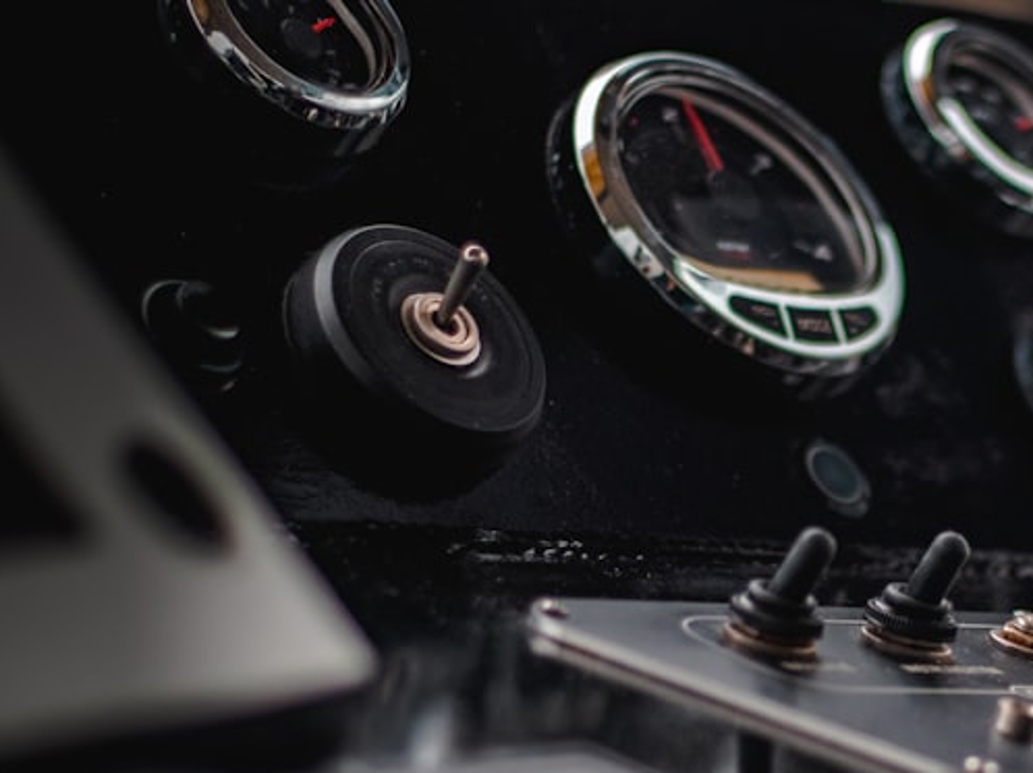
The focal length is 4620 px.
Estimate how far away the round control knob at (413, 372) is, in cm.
91.0
